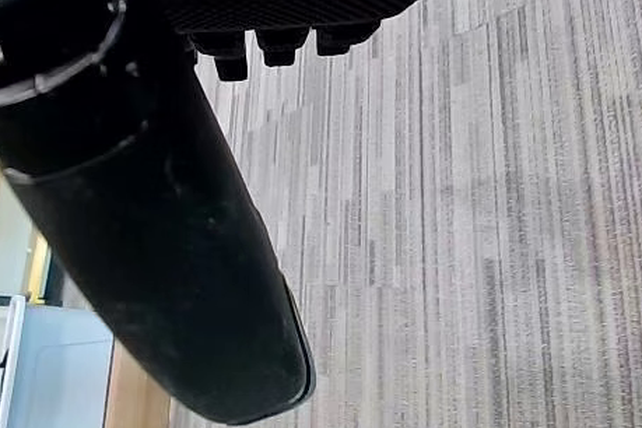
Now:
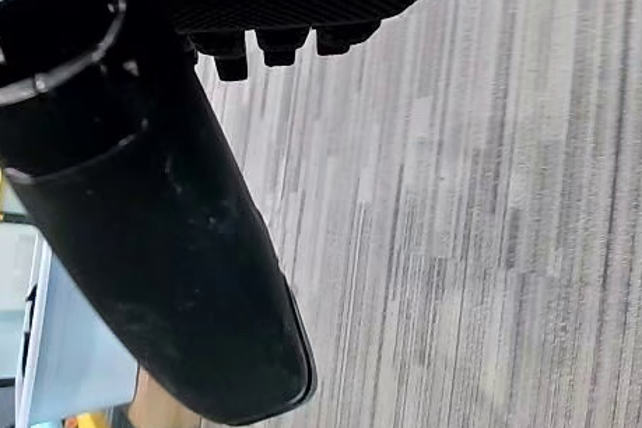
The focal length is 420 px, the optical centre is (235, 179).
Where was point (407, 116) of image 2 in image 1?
[307, 183]
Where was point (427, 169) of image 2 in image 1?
[321, 222]
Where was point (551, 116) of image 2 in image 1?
[386, 178]
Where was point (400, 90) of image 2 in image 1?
[302, 164]
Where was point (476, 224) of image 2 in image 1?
[351, 260]
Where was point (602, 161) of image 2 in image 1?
[414, 206]
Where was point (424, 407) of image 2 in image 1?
[329, 412]
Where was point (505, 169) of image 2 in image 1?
[365, 217]
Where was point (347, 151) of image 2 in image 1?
[271, 213]
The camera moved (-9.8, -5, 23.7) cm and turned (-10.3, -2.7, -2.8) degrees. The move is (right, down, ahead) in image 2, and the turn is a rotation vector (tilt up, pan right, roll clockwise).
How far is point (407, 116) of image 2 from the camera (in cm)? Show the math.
Match in image 1: (307, 183)
Lens distortion: small
With the camera's turn undone = (307, 183) rotated by (10.3, 2.7, 2.8) degrees = (330, 111)
Shift in x = 330 - 407 = -77 px
Pixels from centre = 330 - 235 = 95 px
Depth = (focal length * move right - pixels from centre * move ahead) / shift = (420 * (-9.8) - 95 * 23.7) / (-77) = (-4116 - 2251.5) / (-77) = -6367.5 / (-77) = 82.7 cm
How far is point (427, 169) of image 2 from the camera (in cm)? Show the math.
Match in image 1: (321, 222)
Lens distortion: small
With the camera's turn undone = (321, 222) rotated by (10.3, 2.7, 2.8) degrees = (341, 151)
Shift in x = 341 - 427 = -86 px
Pixels from centre = 341 - 235 = 106 px
Depth = (focal length * move right - pixels from centre * move ahead) / shift = (420 * (-9.8) - 106 * 23.7) / (-86) = (-4116 - 2512.2) / (-86) = -6628.2 / (-86) = 77.1 cm
